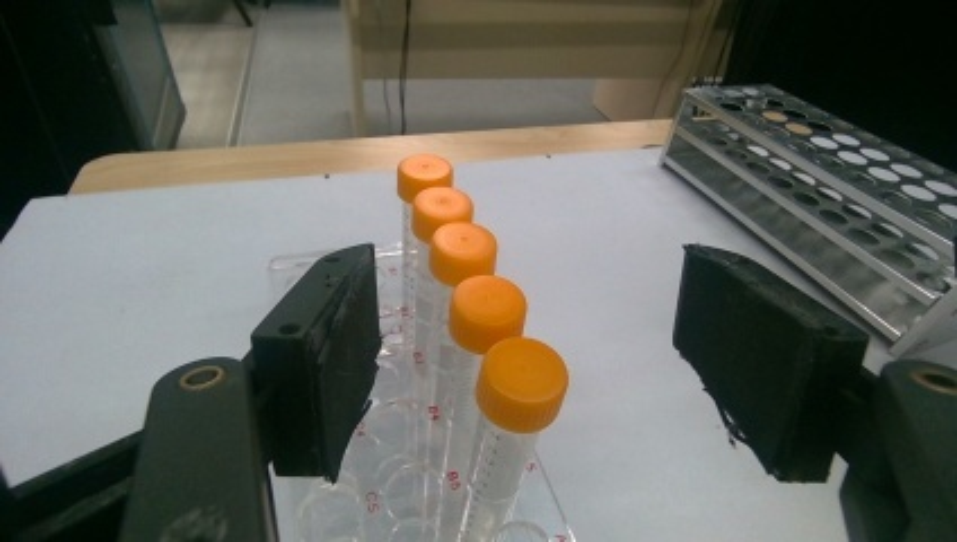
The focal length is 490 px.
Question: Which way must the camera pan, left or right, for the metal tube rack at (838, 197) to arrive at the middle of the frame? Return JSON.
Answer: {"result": "right"}

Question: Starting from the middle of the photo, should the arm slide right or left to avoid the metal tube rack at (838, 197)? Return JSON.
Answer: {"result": "left"}

